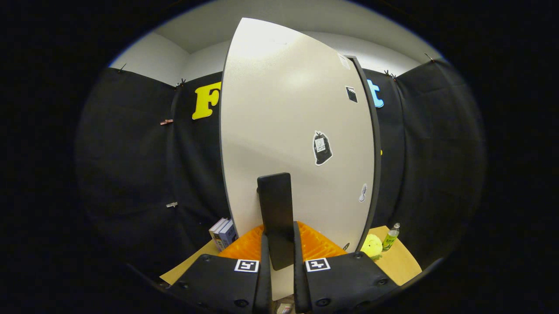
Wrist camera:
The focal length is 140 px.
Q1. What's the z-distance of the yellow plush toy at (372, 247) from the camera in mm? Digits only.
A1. 382

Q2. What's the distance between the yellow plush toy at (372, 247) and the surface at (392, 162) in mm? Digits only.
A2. 689

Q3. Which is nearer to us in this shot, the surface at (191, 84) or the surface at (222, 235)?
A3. surface at (222, 235)

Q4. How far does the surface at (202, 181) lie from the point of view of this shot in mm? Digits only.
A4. 849

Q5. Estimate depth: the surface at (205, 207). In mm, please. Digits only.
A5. 861

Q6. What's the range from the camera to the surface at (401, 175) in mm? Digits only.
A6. 776

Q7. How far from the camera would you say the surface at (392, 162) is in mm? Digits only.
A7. 783

